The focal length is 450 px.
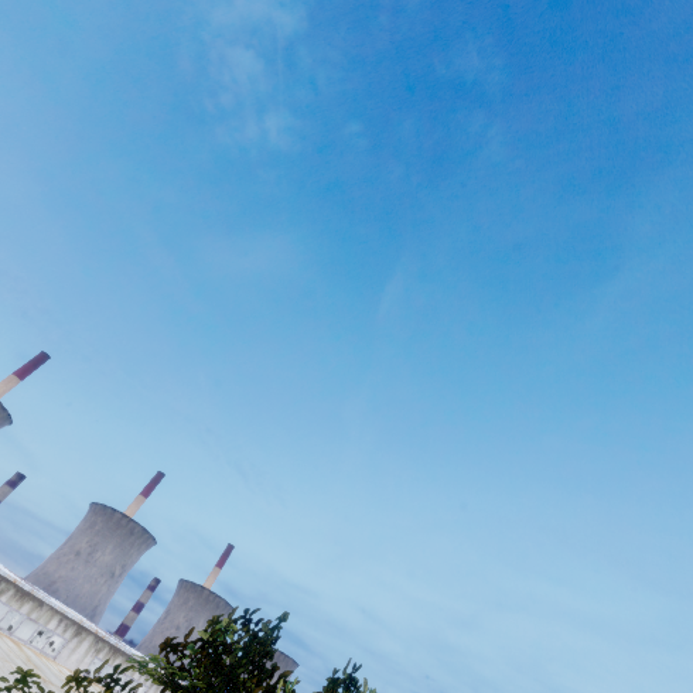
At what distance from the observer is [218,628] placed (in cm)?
762

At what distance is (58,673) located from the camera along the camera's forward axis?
12428 mm

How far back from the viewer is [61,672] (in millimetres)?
12853

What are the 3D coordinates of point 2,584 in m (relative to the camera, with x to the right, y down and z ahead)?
(-19.49, 13.68, 26.60)

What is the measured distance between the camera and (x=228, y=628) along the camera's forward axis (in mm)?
7635

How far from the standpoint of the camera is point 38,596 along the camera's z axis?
90.6 ft

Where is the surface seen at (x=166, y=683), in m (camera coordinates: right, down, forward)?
(-2.46, 4.68, 6.25)

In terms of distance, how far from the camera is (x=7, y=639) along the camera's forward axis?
12430 mm

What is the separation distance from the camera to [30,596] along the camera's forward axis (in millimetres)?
27645

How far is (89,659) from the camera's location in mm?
29905

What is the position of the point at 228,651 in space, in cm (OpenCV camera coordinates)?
(-188, 495, 727)

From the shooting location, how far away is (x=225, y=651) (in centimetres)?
723
